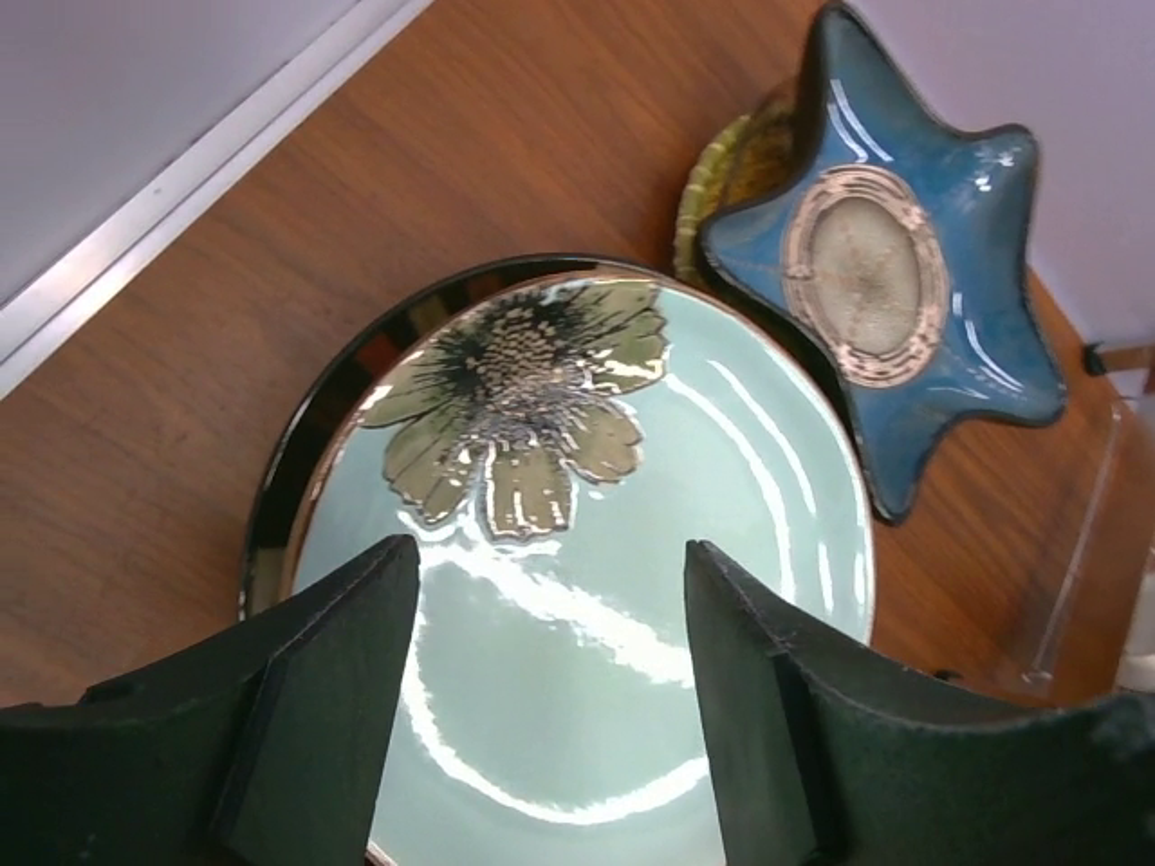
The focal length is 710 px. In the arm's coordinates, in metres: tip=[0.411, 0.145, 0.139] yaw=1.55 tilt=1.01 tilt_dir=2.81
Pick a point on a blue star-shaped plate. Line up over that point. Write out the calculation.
Blue star-shaped plate: pixel (888, 251)
Where the gripper would land: (464, 541)
Gap right in the picture: about 0.214 m
Gap up in the picture: about 0.131 m
Picture right, in the arm's axes = (cos(yaw), sin(yaw)) = (cos(1.55), sin(1.55)) = (0.021, 1.000)
Picture up, in the arm's axes = (-sin(yaw), cos(yaw)) = (-1.000, 0.021)
Move = gap right * picture right + gap up * picture up = 0.214 * (0.021, 1.000) + 0.131 * (-1.000, 0.021) = (-0.127, 0.217) m
New position = tip + move = (0.411, 0.145) + (-0.127, 0.217) = (0.284, 0.362) m
Length of the move = sqrt((-0.127)^2 + 0.217^2) = 0.251 m
Lined up already (within 0.02 m)? 0.251 >= 0.02, so no
